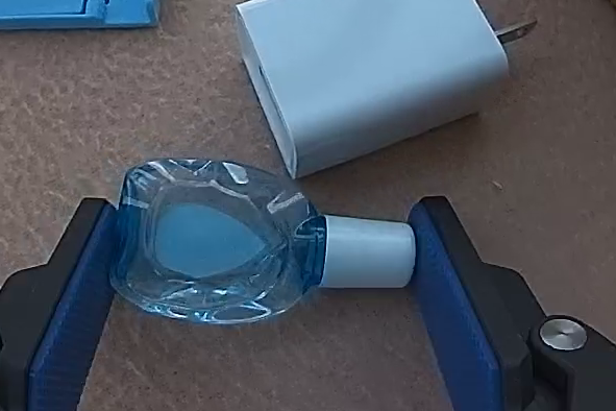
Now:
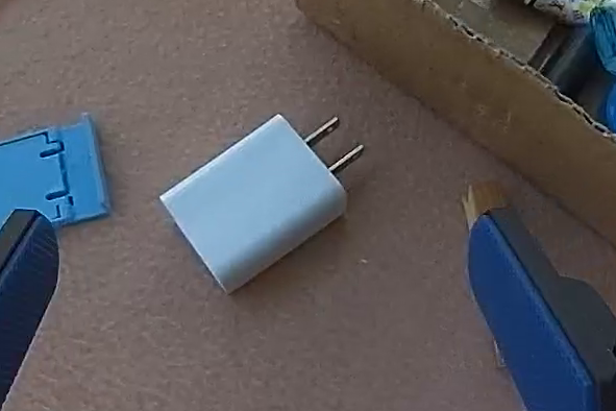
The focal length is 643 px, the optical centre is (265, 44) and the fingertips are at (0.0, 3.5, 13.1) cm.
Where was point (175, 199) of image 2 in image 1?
[260, 15]
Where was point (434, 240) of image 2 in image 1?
[593, 181]
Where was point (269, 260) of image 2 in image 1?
[370, 143]
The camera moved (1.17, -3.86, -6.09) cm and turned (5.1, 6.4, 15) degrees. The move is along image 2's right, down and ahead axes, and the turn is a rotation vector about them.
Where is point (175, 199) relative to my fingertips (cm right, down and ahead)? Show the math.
Same point in image 1: (260, 15)
Lens distortion: small
Without the rotation = (260, 15) rotated by (-5.1, -6.4, -15) degrees = (189, 83)
Disparity in y = 83 − 199 = -116 px
Pixels from centre = 83 − 44 = 39 px
Depth = (focal length × move down − pixels from centre × move ahead) ÷ disparity = (643 × (-3.86) − 39 × (-6.09)) ÷ (-116) = (-2481.98 − (-237.51)) ÷ (-116) = -2244.47 ÷ (-116) = 19.3 cm
Right of the camera ≈ -2.8 cm
Down from the camera ≈ 4.8 cm
Offset = (right, down, depth) − fingertips = (-2.8, 4.8, 19.3) − (0.0, 3.5, 13.1) = (-2.8, 1.3, 6.2) cm
Between the fingers? no
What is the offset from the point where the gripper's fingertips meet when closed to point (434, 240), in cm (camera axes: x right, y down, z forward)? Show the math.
Same point in image 1: (593, 181)
Lens distortion: too large to triangulate
Estimated depth ≈ 19.4 cm
Right of the camera ≈ 5.4 cm
Down from the camera ≈ 6.3 cm
Offset = (right, down, depth) − fingertips = (5.4, 6.3, 19.4) − (0.0, 3.5, 13.1) = (5.4, 2.8, 6.3) cm
Between the fingers? no
